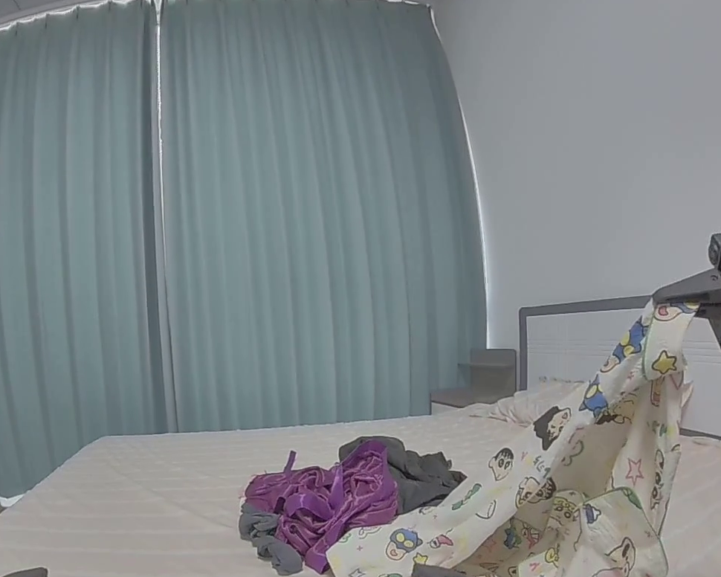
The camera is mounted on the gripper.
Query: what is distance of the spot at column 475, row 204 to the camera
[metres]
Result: Approximately 2.304m.
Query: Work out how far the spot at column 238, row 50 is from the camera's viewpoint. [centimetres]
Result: Somewhere near 199.0cm.
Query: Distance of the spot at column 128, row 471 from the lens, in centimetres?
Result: I'd say 83.4cm.
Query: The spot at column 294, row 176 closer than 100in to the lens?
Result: yep
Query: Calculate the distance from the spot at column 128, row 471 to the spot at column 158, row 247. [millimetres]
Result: Roughly 1132mm in a straight line.
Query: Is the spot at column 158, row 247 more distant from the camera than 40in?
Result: yep
